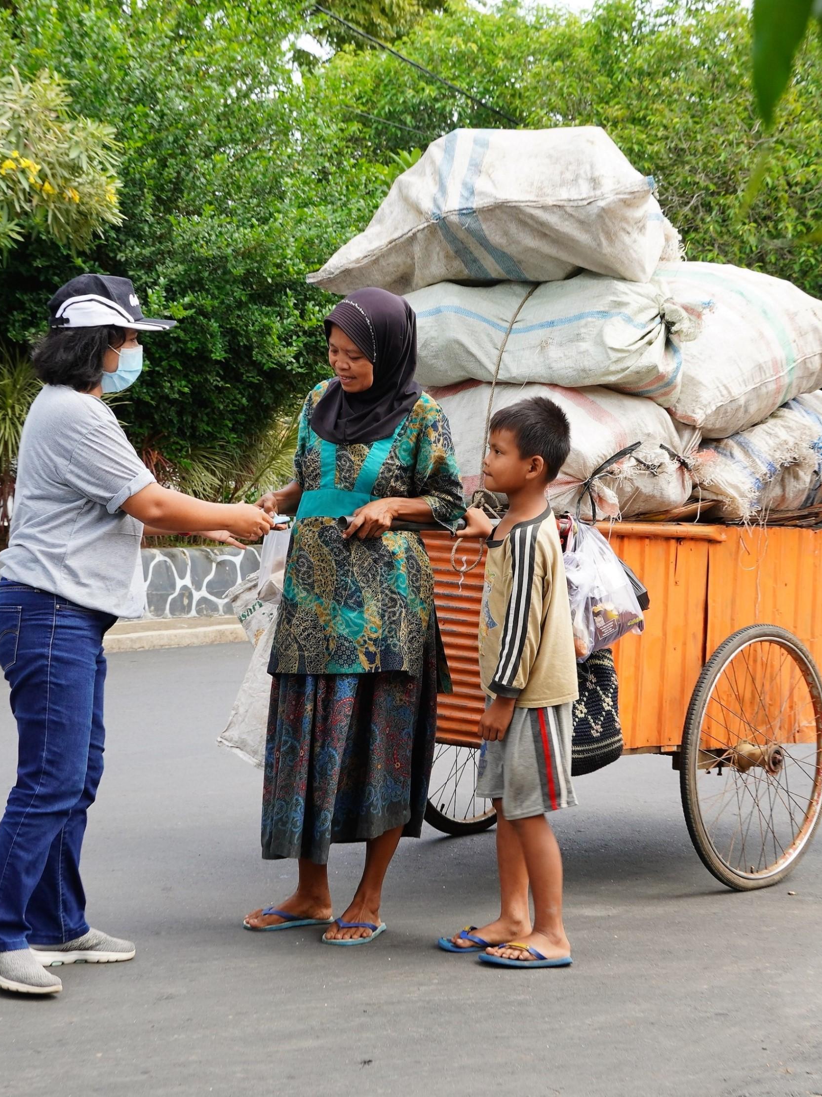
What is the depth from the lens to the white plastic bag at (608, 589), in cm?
460.2
